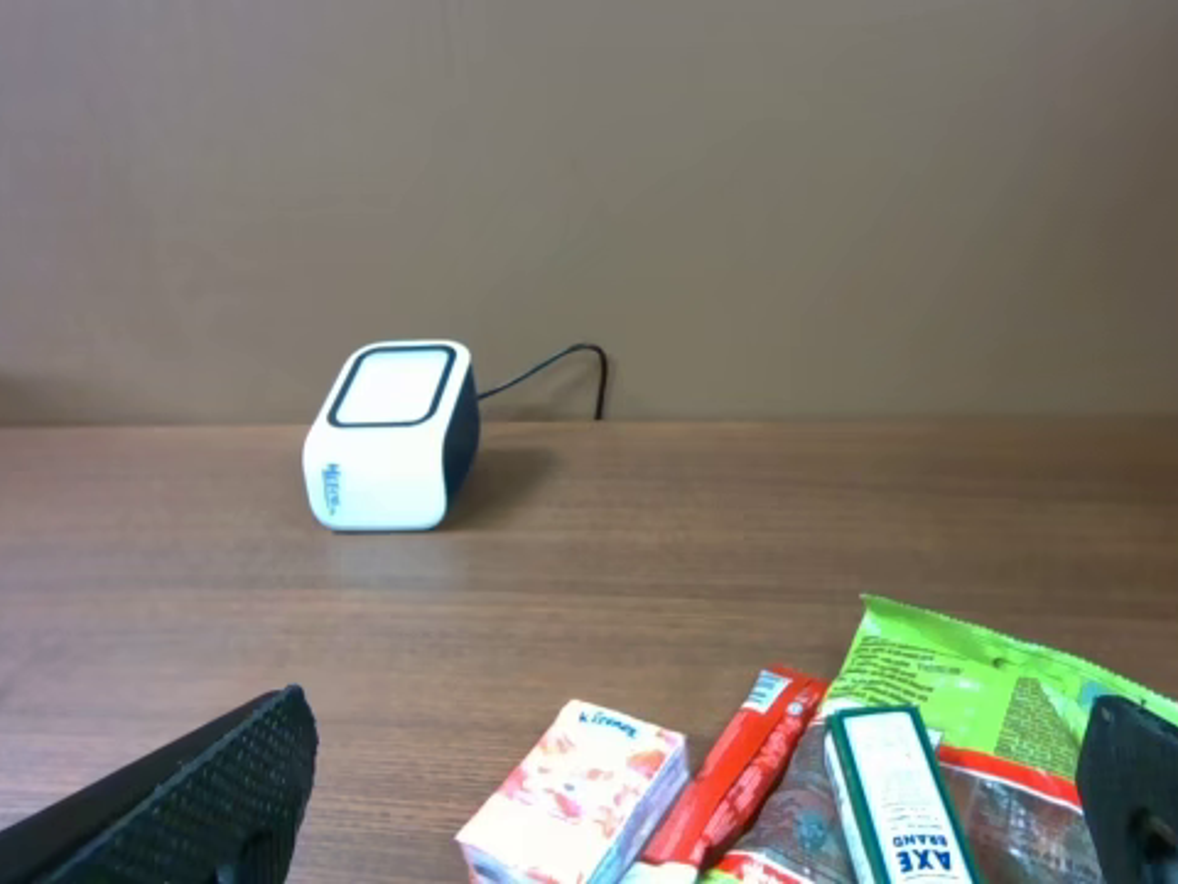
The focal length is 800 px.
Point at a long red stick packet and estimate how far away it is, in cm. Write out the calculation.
Location: (712, 814)
Edge pixels: (703, 768), (760, 806)
Span in pixels = sqrt((760 - 703)^2 + (806 - 768)^2) = 69 px
True span: about 2.5 cm
Depth = focal length * true span / span in pixels = 800 * 2.5 / 69 = 29.0 cm
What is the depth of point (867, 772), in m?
0.253
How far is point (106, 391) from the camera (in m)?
0.686
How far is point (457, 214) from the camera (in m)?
0.590
